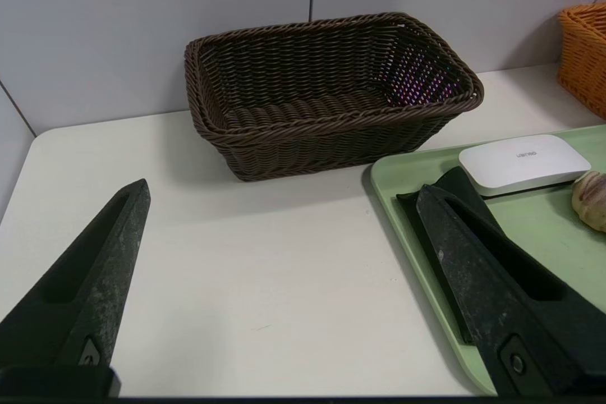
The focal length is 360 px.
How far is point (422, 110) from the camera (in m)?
0.34
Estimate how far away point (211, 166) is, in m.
0.45
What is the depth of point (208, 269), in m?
0.36
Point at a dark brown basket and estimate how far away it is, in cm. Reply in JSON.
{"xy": [324, 94], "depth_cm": 51.4}
